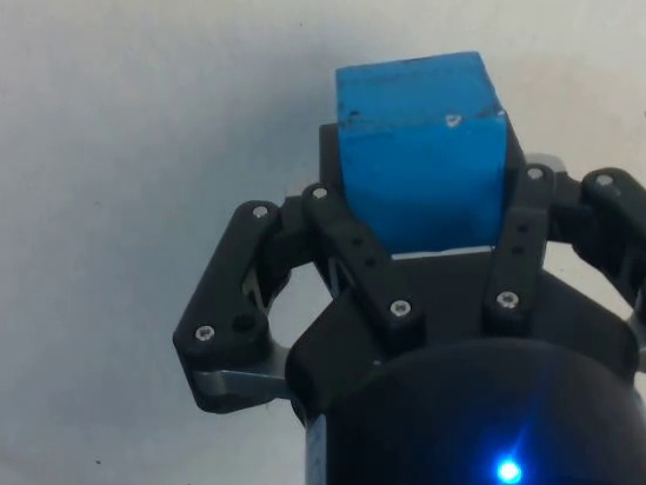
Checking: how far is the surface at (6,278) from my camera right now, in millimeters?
413 mm

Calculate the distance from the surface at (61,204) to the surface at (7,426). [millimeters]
189 mm

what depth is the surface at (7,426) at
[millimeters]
485 mm

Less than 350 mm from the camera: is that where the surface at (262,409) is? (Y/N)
N

